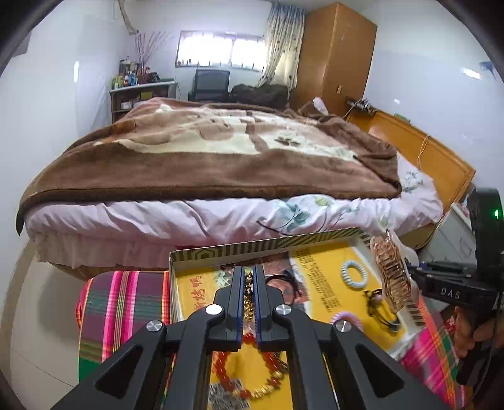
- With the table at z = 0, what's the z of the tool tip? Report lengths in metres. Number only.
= 0.109
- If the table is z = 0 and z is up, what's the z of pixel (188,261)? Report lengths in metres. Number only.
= 0.016
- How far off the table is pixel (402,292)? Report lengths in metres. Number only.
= 0.084
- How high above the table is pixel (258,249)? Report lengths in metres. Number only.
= 0.018
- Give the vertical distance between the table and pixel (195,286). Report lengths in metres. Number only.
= 0.000
